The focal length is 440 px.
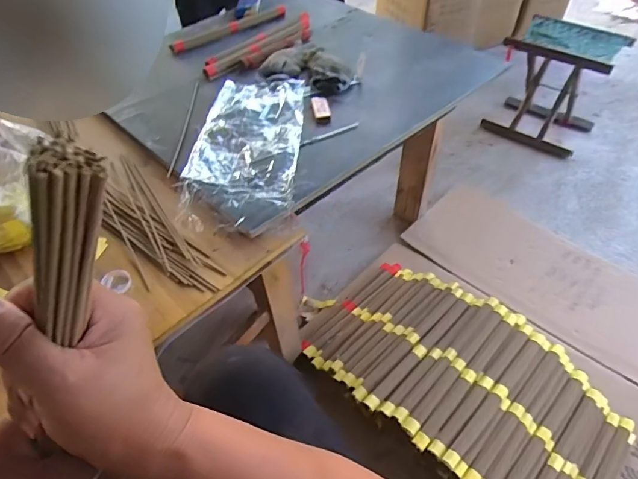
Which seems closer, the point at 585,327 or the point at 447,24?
the point at 585,327

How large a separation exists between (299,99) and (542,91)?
1142mm

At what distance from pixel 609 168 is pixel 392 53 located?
0.817 metres

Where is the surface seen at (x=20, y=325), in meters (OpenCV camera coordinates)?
(-0.131, 0.038, 0.191)

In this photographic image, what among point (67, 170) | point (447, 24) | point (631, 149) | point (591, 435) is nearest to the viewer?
point (67, 170)

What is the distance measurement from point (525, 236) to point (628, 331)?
0.318m

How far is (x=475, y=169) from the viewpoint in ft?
4.377

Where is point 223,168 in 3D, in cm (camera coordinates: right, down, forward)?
(-14.8, -11.1, 67.7)

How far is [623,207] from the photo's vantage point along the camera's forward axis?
1.223 m

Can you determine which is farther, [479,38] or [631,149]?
[479,38]

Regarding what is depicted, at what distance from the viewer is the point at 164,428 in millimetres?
218

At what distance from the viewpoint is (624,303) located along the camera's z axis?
999mm

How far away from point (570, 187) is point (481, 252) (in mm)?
400

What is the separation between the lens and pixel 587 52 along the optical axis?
1.241m

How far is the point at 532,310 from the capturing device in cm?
100.5

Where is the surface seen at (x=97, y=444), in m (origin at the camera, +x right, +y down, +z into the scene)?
(-0.103, 0.095, 0.201)

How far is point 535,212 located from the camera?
1215 millimetres

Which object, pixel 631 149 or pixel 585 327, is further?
pixel 631 149

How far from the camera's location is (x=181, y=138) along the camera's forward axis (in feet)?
2.427

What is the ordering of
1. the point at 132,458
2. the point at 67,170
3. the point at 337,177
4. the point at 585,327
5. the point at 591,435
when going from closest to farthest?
1. the point at 67,170
2. the point at 132,458
3. the point at 337,177
4. the point at 591,435
5. the point at 585,327

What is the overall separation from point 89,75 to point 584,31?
4.530 ft

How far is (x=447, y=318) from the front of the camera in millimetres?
830

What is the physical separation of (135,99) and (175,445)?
0.808 meters
